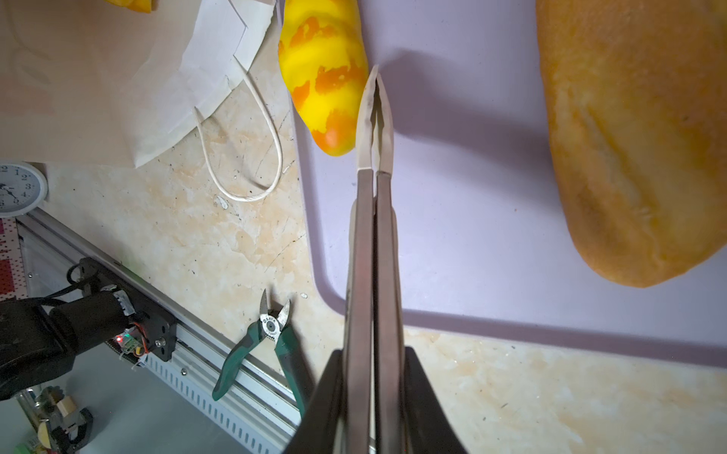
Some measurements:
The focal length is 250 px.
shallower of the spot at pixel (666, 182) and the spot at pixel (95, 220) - the spot at pixel (666, 182)
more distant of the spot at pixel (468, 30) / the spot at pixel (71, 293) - the spot at pixel (71, 293)
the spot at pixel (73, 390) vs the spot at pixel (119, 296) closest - the spot at pixel (119, 296)
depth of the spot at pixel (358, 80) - 16 centimeters
